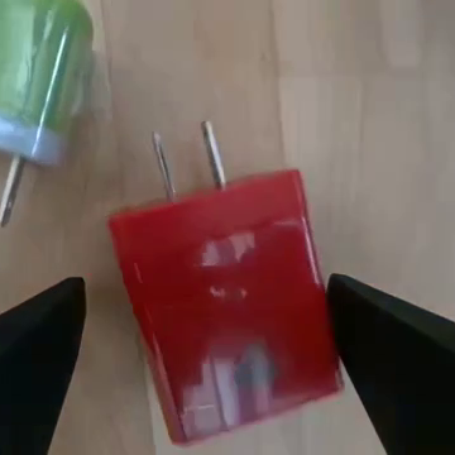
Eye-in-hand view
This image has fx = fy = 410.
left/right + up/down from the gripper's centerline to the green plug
4.3 centimeters left, then 5.1 centimeters up.

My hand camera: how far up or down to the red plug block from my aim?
1.8 centimeters up.

